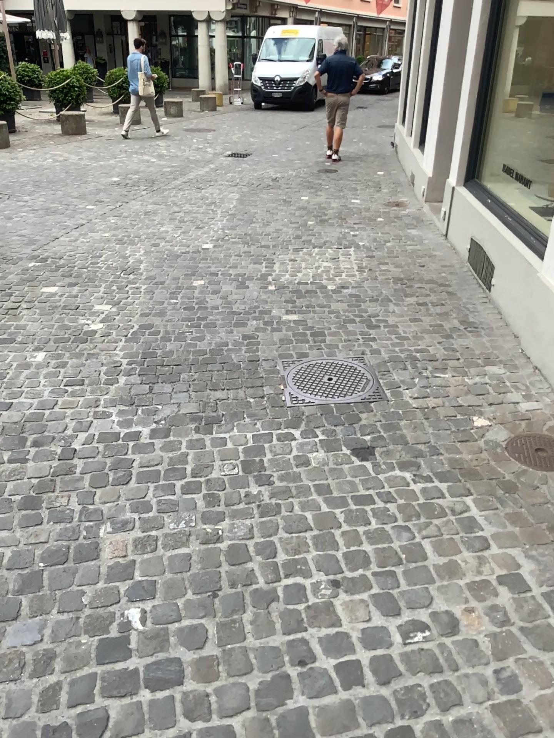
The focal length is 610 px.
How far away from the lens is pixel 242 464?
259cm

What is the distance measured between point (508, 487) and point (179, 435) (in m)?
1.42

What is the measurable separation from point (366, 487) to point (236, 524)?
1.82 feet

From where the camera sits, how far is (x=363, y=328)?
12.7ft

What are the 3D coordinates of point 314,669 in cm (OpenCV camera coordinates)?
(11, 86, 171)

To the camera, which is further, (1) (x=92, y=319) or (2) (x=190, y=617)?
(1) (x=92, y=319)

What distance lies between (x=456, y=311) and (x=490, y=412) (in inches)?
50.5

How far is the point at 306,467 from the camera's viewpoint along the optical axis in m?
2.57

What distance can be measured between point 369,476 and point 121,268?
3.13m

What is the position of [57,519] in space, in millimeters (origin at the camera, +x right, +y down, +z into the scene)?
(-809, 587, 2271)

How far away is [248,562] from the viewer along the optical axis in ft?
6.82

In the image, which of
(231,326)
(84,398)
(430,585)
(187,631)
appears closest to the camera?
(187,631)

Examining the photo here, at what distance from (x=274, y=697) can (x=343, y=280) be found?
3424 millimetres

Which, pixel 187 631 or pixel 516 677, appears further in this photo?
pixel 187 631

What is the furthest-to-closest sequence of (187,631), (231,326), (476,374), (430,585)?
(231,326), (476,374), (430,585), (187,631)

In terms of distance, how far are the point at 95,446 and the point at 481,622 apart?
1.71 metres

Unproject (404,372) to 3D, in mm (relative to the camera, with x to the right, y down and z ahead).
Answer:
(701, 60, 3350)

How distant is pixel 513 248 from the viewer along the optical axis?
12.8 ft

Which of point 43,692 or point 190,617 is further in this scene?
point 190,617

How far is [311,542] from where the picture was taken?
216 centimetres

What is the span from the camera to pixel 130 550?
2127 millimetres

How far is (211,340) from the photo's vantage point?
3.72 m

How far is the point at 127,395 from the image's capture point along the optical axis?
313 cm
